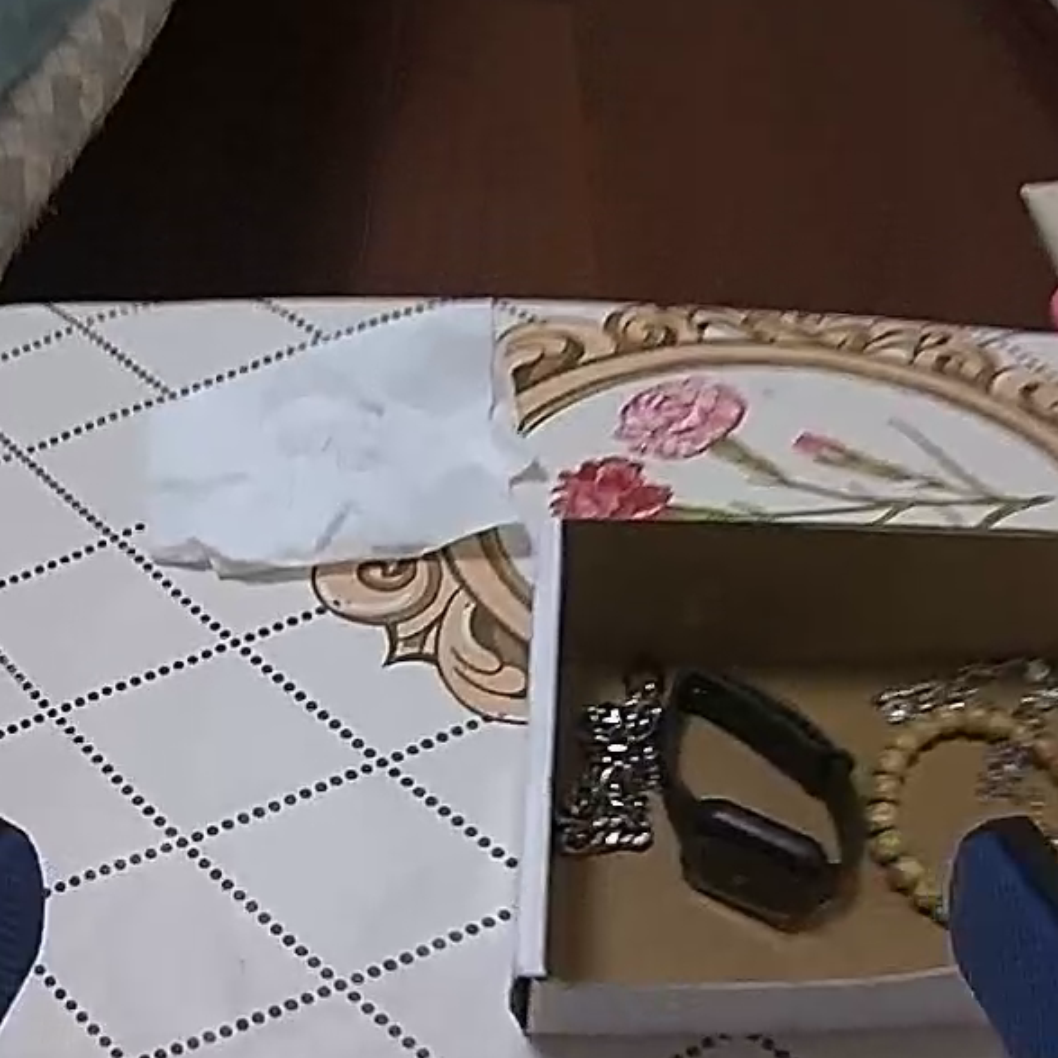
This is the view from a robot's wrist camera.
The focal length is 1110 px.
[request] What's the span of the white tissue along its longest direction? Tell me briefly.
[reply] Around 125 millimeters, longest side.
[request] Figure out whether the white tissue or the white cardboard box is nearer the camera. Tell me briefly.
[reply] The white cardboard box is closer.
